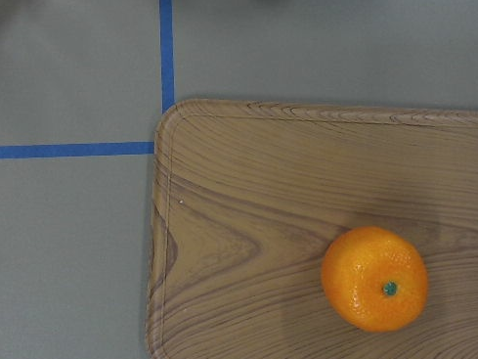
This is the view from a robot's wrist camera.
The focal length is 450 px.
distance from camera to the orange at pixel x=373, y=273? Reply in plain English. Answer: The z-distance from the camera to the orange at pixel x=373, y=273 is 31.1 cm.
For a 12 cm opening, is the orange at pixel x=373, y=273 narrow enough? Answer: yes
